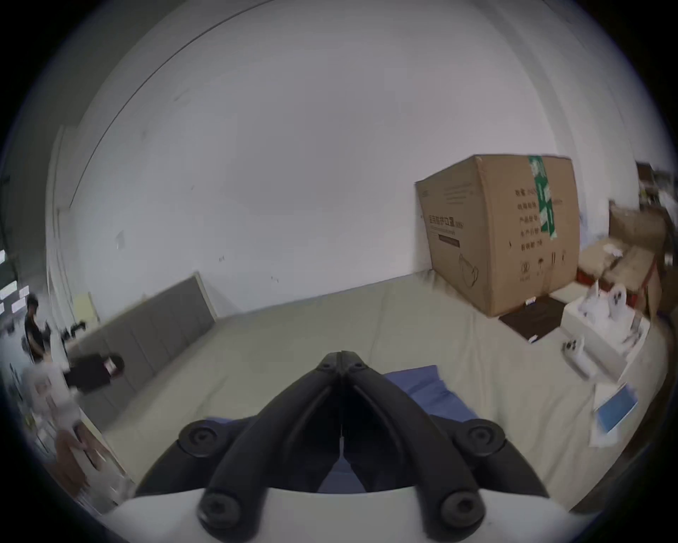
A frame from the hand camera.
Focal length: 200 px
Query: For this photo, is point (x=176, y=215) or point (x=446, y=115) closer to the camera?
Result: point (x=446, y=115)
Query: For this photo, is point (x=367, y=291) or point (x=192, y=370) closer to the camera?
Result: point (x=192, y=370)
Query: depth from camera for point (x=303, y=286)
[mm] Digits only.
Result: 1182
Query: Estimate the camera's range to point (x=375, y=250). [mm] Digits only.
Result: 1094
Query: What's the depth to point (x=226, y=264), in mm? Digits only.
Result: 1189
Query: How much distance lies between point (x=446, y=115) and point (x=303, y=286), point to point, in mm? Digits only.
Result: 1360
